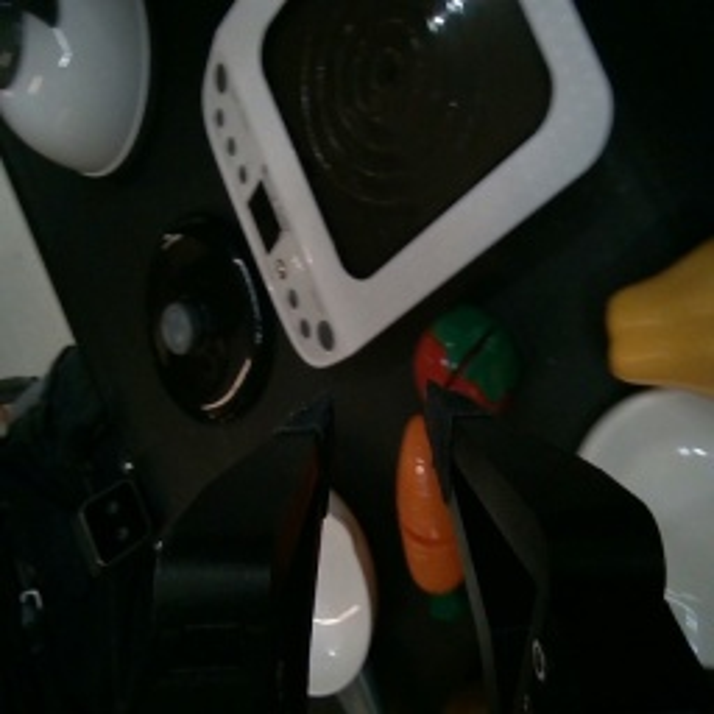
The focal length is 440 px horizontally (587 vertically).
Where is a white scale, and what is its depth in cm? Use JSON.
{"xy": [389, 143], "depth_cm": 21.6}
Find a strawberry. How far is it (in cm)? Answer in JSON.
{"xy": [469, 361], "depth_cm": 20.5}
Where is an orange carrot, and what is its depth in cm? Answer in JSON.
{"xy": [419, 511], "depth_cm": 22.8}
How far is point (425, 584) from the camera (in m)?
0.233
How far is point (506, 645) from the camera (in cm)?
10.0
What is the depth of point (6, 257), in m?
1.553
